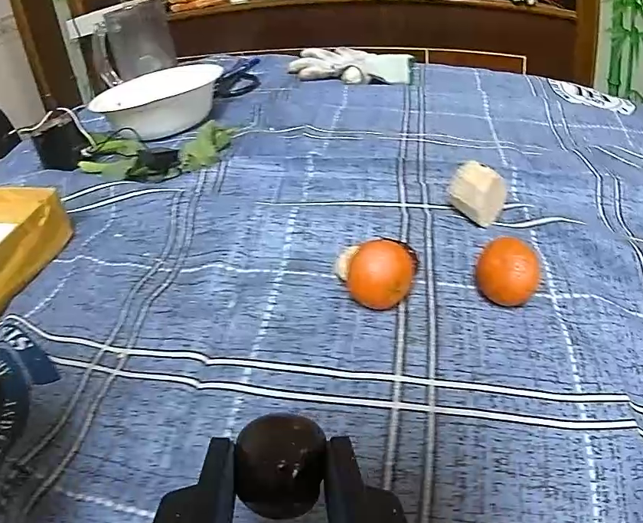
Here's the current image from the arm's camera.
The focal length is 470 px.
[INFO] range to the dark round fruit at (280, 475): 4.1 inches
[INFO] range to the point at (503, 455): 6.6 inches
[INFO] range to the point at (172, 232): 12.4 inches
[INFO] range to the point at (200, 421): 7.6 inches
